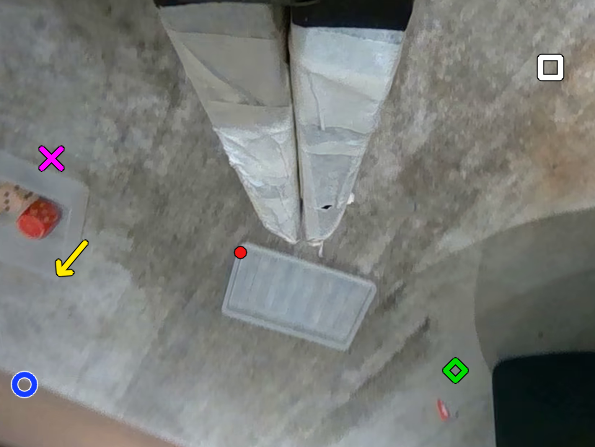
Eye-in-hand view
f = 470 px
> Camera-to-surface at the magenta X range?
84.9 cm
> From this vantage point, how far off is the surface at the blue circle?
120.0 cm
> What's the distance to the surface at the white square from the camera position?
63.1 cm
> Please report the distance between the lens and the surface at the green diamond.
97.7 cm
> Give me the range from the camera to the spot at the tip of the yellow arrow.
92.6 cm
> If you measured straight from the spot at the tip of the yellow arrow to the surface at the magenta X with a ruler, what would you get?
22.1 cm
